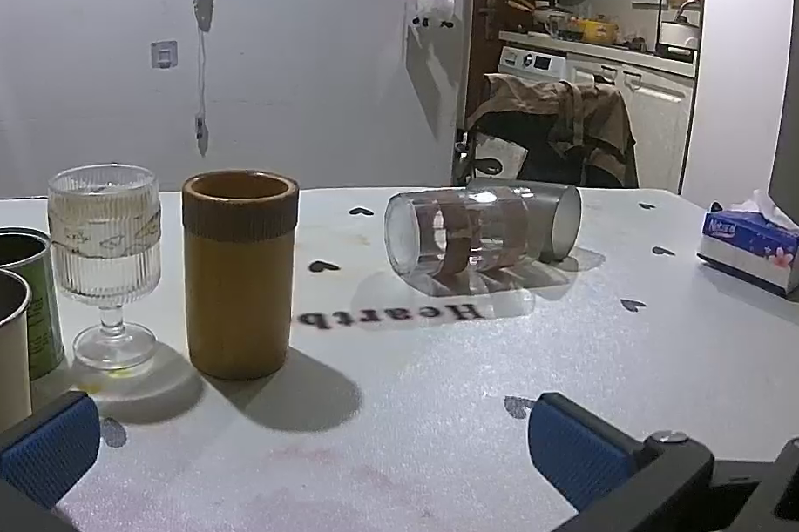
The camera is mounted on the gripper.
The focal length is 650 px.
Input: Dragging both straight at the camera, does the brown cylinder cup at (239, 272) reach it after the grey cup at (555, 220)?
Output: no
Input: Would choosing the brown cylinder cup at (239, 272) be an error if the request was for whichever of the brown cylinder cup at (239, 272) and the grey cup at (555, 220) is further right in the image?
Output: yes
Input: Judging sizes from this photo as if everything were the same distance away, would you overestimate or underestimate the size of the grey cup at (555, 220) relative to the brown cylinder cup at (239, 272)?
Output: underestimate
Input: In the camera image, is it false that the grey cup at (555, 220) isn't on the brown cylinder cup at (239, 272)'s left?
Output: no
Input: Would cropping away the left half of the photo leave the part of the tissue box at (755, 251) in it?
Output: yes
